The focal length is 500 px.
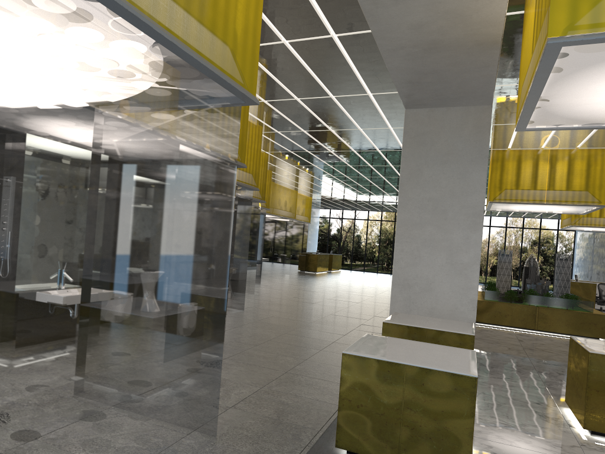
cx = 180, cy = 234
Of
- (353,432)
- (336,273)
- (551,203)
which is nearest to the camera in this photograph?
(353,432)

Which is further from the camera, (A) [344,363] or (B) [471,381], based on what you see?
(A) [344,363]

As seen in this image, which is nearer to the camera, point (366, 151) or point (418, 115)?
point (418, 115)

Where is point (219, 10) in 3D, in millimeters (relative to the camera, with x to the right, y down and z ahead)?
(391, -2167, 4886)

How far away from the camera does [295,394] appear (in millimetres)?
7657

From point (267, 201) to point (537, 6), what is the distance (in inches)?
809

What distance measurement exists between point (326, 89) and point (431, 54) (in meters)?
4.18

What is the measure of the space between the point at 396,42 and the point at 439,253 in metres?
4.95

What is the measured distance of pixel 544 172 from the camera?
16089 millimetres

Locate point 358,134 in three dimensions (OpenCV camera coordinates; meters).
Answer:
(5.72, -3.20, 16.09)

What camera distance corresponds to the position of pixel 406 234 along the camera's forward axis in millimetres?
10806

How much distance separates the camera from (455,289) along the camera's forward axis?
1031cm

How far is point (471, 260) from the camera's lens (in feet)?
33.4

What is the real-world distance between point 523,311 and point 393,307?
8.77 meters

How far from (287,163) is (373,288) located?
10950mm

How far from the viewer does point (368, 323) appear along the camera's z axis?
608 inches

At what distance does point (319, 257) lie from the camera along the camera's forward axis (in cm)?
4052

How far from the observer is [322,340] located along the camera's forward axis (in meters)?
12.1

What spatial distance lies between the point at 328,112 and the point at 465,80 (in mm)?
5039

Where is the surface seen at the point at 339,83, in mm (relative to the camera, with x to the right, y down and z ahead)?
(3554, -3353, 11200)

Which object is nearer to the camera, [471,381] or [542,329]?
[471,381]

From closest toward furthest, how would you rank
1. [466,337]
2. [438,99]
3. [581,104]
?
1. [581,104]
2. [466,337]
3. [438,99]

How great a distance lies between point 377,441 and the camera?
5318 mm
